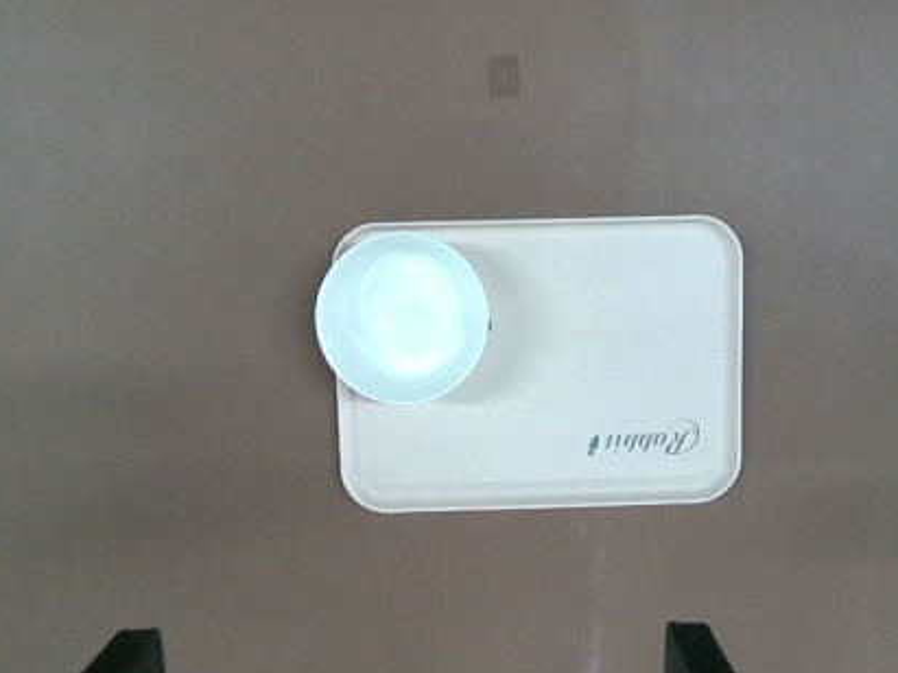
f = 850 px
**What width must the gripper clear to close on the bowl at (400,307), in cm? Answer in JSON.**
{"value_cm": 12.0}

**How far off is the bowl at (400,307) from whoever took this picture, in cm? Answer in JSON.**
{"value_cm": 61.9}

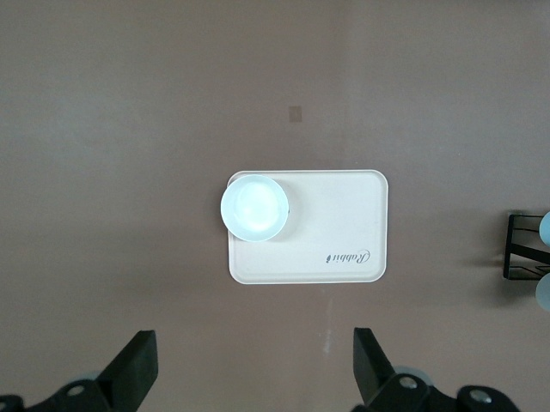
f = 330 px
**How far off is the bowl at (254,202) from whoever took this picture, in cm? Answer in JSON.**
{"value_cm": 62.1}

